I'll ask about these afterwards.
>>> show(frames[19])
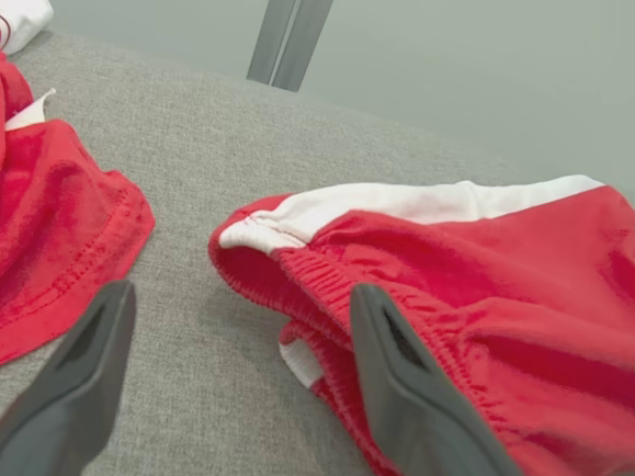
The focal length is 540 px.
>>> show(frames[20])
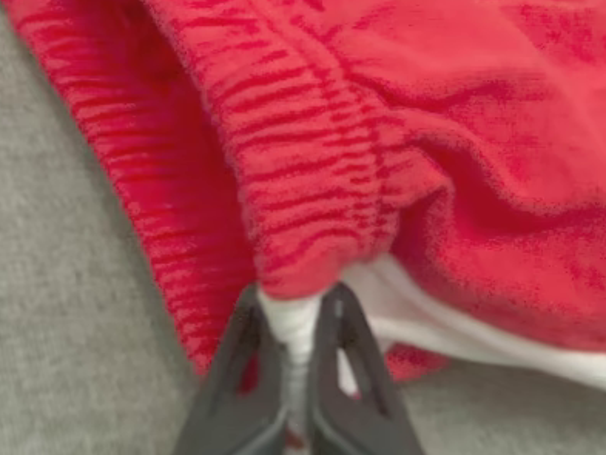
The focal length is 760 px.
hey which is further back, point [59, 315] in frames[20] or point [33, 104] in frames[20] point [33, 104] in frames[20]
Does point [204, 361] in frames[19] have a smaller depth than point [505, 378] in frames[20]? Nope
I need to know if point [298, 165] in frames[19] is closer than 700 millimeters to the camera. Yep
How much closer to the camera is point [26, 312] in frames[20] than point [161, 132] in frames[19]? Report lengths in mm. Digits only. 169
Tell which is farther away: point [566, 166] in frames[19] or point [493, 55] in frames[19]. point [566, 166] in frames[19]
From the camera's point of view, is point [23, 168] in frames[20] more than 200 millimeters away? Nope
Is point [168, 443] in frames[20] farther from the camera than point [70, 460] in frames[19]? Yep
